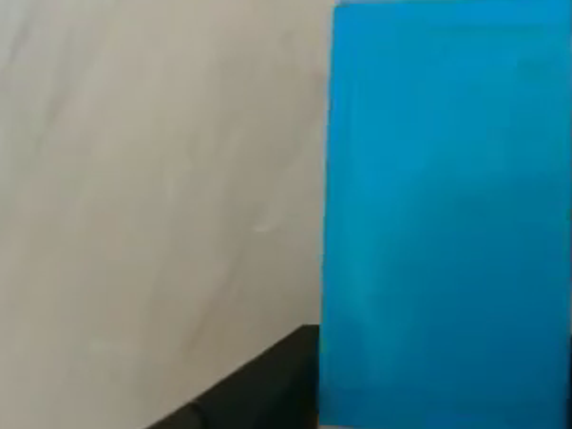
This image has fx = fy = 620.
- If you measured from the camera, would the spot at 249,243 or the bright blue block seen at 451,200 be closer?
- The bright blue block seen at 451,200.
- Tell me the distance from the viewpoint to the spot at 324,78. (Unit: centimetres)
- 12.0 cm.
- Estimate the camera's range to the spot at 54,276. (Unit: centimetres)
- 12.9 cm.
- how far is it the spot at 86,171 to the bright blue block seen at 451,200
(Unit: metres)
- 0.078 m.
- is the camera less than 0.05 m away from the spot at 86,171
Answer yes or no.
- No.
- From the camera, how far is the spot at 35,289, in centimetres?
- 12.9 cm.
